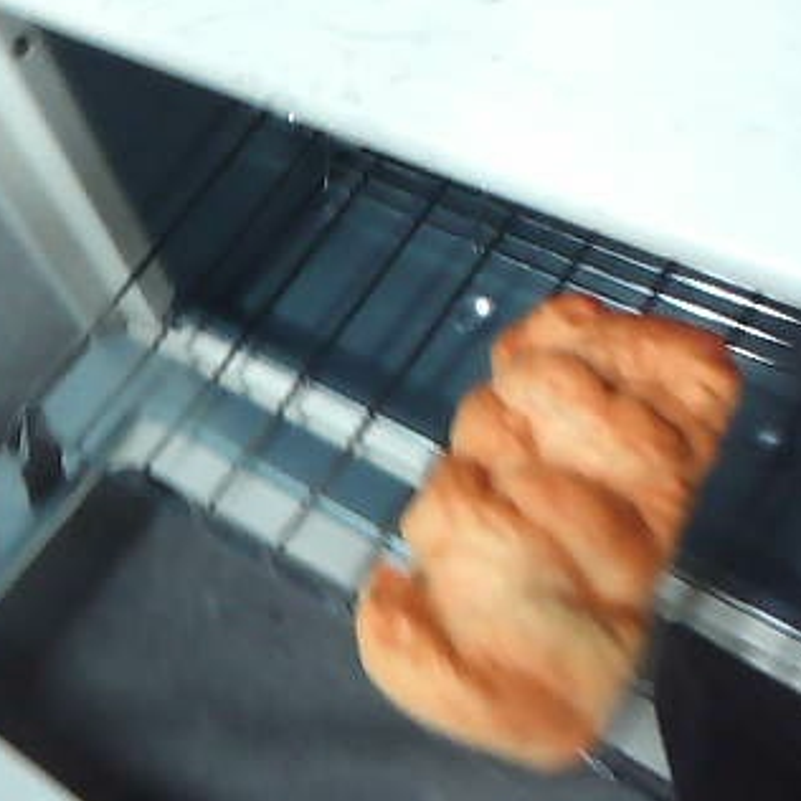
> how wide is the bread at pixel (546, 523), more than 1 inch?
yes
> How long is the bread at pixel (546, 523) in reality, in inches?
~3.9 inches
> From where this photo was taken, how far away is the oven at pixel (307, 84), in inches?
~7.4 inches
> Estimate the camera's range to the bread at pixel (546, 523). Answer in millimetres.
~229 millimetres
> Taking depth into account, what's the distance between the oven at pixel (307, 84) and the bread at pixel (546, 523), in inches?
~3.9 inches
